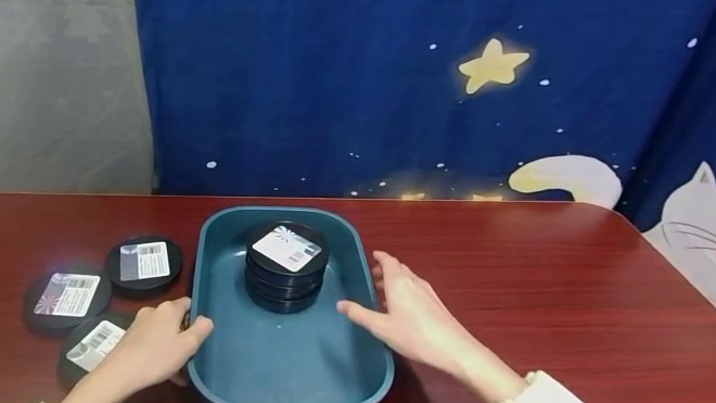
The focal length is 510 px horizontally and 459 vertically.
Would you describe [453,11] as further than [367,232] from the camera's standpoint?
No

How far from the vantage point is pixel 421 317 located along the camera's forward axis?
0.411m

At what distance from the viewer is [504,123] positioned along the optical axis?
0.659 meters

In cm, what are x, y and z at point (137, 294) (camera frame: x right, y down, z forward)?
(-21.4, 10.3, 48.4)

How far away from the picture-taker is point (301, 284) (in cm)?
51.9

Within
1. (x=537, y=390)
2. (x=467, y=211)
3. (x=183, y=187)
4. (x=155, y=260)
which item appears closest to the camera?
(x=537, y=390)

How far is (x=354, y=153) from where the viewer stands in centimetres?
63.8

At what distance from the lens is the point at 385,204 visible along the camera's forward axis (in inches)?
27.77

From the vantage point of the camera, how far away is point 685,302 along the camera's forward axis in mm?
648

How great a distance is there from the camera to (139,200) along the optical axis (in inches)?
23.86

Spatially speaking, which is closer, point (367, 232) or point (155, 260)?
point (155, 260)

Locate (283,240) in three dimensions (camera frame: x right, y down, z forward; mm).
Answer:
(-73, 43, 509)

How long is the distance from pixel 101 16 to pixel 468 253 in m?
0.501

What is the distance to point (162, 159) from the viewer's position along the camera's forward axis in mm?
582

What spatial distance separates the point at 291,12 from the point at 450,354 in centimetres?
35.8

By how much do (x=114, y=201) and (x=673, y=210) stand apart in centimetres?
65.9

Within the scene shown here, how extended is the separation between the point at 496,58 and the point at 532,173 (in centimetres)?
20.2

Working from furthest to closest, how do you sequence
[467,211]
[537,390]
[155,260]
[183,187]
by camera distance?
1. [467,211]
2. [183,187]
3. [155,260]
4. [537,390]

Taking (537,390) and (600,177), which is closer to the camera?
(537,390)

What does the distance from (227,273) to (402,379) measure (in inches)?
7.90

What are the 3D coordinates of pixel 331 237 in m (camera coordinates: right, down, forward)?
(-0.029, 0.042, 0.561)

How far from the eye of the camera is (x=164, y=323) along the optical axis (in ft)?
1.263

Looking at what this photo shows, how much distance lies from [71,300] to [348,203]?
1.187ft
